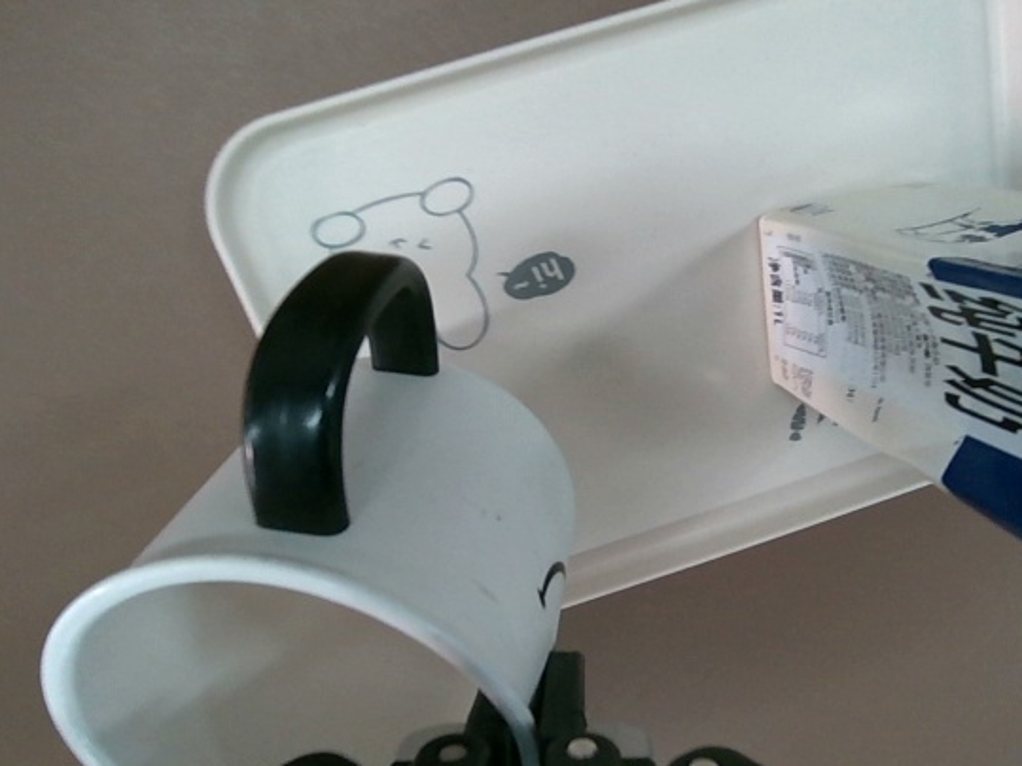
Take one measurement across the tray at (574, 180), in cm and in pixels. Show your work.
Physical size ~ 22.3 cm
Opposite edges: (595, 24), (745, 545)
Size in pixels = sqrt((745 - 595)**2 + (545 - 24)**2) = 542 px
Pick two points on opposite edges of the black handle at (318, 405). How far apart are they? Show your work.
Physical size ~ 4.9 cm
Opposite edges: (256, 514), (404, 259)
Size in pixels = sqrt((404 - 256)**2 + (514 - 259)**2) = 295 px
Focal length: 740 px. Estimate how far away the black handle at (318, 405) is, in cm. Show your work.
Distance = focal length * physical size / size in pixels = 740 * 4.9 / 295 = 12.3 cm
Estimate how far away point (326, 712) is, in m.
0.178
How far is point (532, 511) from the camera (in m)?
0.150
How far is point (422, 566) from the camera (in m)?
0.118
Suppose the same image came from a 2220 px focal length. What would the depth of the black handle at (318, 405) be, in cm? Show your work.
Distance = focal length * physical size / size in pixels = 2220 * 4.9 / 295 = 36.9 cm
